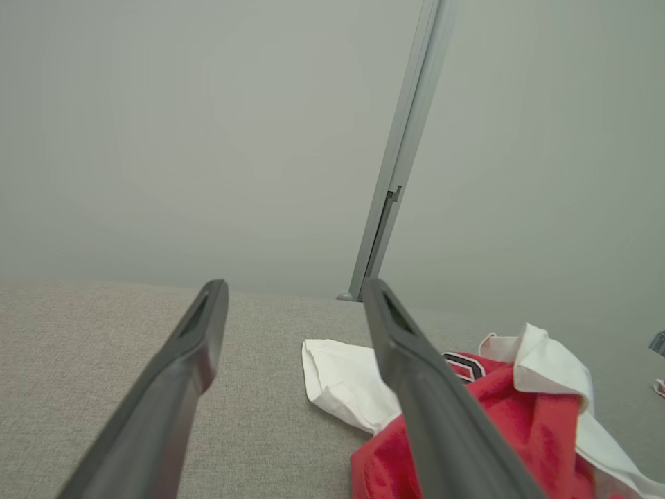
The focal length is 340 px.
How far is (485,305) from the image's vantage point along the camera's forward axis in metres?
0.914

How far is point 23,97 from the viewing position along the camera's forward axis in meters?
0.525

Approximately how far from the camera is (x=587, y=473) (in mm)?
187

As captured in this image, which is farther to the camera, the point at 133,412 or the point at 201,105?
the point at 201,105

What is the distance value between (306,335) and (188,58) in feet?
1.684

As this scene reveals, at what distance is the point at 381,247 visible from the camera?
796 millimetres

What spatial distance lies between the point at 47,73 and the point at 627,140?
117.9 cm

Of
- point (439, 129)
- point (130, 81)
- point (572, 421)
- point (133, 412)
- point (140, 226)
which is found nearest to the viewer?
point (133, 412)

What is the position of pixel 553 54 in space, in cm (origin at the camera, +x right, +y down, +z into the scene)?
(43.8, -38.8, 71.2)

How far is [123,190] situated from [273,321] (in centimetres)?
44.2

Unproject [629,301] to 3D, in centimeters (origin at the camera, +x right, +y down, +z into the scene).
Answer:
(84.4, 14.8, 100.3)

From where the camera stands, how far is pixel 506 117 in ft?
2.434

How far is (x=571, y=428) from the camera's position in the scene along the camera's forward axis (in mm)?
180

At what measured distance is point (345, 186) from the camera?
0.716 meters

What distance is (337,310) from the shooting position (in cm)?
45.9

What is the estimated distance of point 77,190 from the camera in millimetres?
596

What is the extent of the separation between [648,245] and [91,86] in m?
1.336

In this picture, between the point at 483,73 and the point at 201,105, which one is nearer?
the point at 201,105

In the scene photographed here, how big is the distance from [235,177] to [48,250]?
0.401 metres

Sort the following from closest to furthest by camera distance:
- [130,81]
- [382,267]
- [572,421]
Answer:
[572,421] → [130,81] → [382,267]

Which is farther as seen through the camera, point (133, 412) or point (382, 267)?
point (382, 267)

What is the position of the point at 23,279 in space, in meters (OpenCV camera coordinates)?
(-0.395, 0.038, 0.393)

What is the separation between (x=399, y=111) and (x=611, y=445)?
2.040 ft
